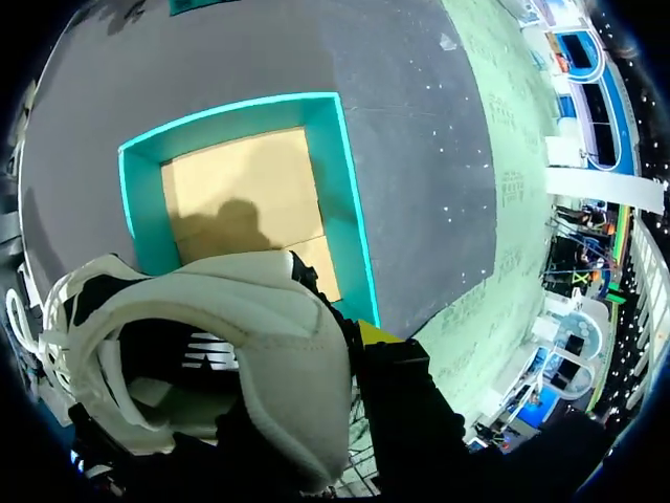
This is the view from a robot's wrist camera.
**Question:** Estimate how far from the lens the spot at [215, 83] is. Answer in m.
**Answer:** It's 0.286 m away.

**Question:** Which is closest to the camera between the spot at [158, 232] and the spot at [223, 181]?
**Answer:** The spot at [158, 232] is nearer the lens.

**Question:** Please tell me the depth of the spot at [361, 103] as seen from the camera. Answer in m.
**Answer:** Estimated at 0.404 m.

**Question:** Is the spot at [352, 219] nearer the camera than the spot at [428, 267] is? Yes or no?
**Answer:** Yes

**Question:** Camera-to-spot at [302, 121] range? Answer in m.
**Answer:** The camera is 0.331 m from the spot at [302, 121].

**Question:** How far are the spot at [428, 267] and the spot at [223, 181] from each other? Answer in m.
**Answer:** Close to 0.569 m.

